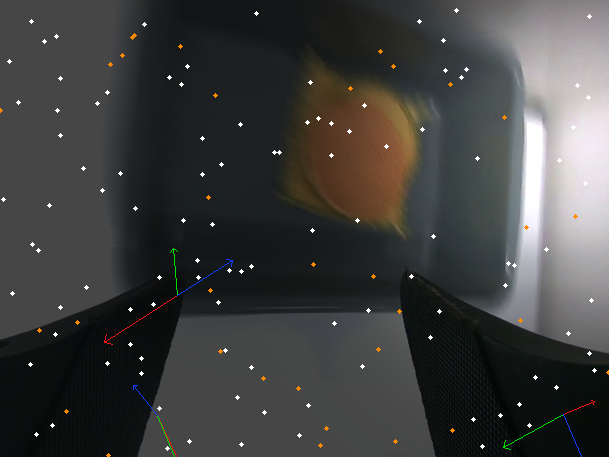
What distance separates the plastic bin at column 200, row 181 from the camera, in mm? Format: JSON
{"result_mm": 491}
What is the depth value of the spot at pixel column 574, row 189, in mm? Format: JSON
{"result_mm": 752}
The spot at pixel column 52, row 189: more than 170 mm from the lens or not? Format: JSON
{"result": true}
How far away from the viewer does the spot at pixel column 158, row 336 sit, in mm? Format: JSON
{"result_mm": 124}
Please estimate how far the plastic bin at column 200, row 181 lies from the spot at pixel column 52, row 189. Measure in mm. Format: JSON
{"result_mm": 167}
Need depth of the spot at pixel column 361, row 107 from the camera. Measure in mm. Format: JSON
{"result_mm": 562}
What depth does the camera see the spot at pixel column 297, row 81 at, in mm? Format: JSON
{"result_mm": 546}
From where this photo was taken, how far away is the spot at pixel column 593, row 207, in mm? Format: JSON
{"result_mm": 719}
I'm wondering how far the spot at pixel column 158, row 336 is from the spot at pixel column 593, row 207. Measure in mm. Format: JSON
{"result_mm": 856}
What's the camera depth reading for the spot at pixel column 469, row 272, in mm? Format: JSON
{"result_mm": 581}
